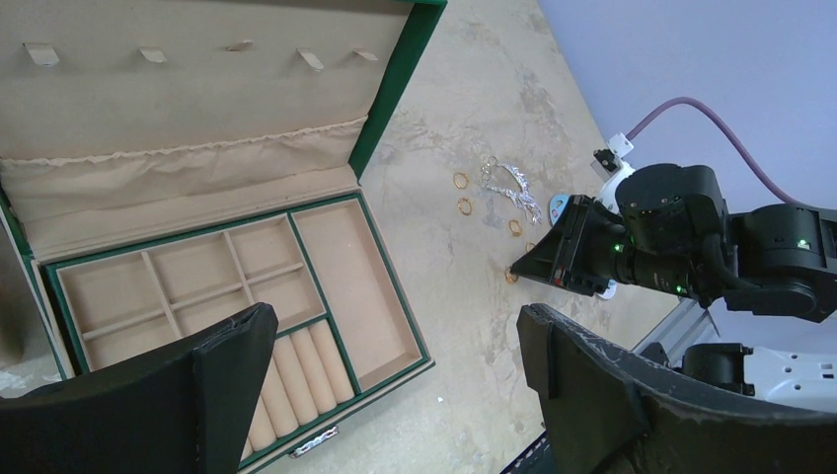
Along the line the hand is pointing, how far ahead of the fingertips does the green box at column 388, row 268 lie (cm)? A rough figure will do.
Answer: 15
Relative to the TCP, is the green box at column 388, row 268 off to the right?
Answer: no
